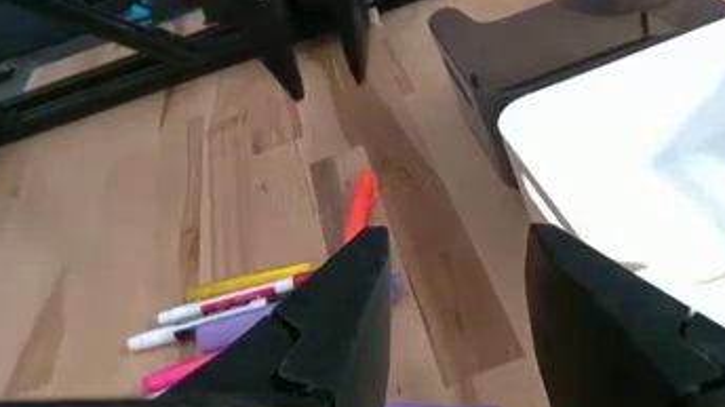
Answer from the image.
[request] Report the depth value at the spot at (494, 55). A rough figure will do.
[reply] 53 centimeters, roughly.
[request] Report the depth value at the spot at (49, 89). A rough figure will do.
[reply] 75 centimeters, roughly.
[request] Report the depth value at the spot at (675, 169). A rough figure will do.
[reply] 40 centimeters, roughly.
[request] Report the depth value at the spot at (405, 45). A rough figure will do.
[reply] 63 centimeters, roughly.
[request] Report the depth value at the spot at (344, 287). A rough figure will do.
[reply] 8 centimeters, roughly.
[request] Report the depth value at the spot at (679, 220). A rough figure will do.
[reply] 37 centimeters, roughly.
